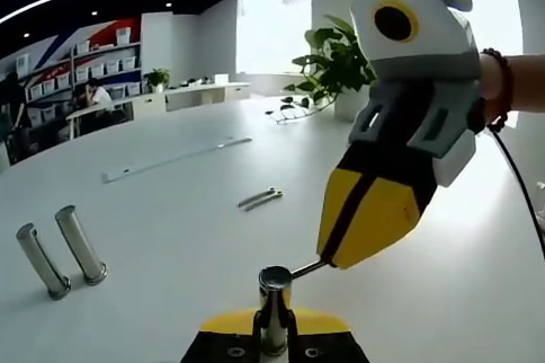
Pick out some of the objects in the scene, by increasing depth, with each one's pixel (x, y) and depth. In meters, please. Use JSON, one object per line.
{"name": "green potted plant", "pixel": [336, 70], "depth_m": 0.605}
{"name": "green potted plant", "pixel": [157, 80], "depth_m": 2.719}
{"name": "white desk", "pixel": [208, 91], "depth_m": 3.280}
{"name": "white storage bin", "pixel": [123, 35], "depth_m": 3.389}

